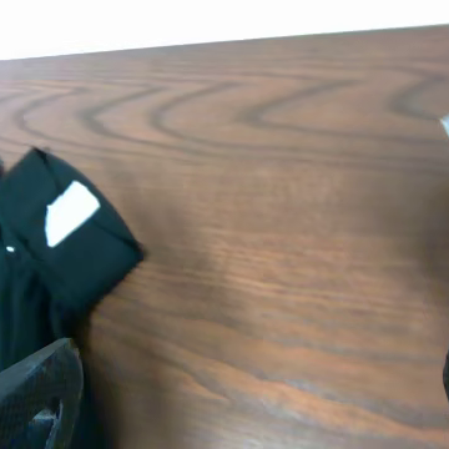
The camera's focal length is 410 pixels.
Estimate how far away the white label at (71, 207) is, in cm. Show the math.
Physical size ~ 5.5 cm
Opposite edges: (45, 233), (89, 192)
Size in the image = sqrt((89 - 45)**2 + (233 - 192)**2) = 60 px
Depth = focal length * physical size / size in the image = 410 * 5.5 / 60 = 37.6 cm
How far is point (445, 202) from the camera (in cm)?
29.4
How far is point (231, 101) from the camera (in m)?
0.402
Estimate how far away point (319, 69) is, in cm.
38.6
